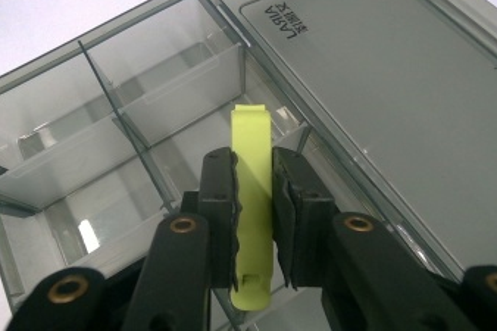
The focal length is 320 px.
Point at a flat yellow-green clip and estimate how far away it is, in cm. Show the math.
Position in the image: (250, 199)
Endpoints: (251, 309), (252, 105)
Apparent size = sqrt((252 - 251)^2 + (309 - 105)^2) = 204 px
Real size ≈ 5.6 cm
Distance = focal length * real size / apparent size = 320 * 5.6 / 204 = 8.8 cm
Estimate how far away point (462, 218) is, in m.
0.14
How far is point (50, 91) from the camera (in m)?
0.17
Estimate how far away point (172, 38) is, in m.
0.18
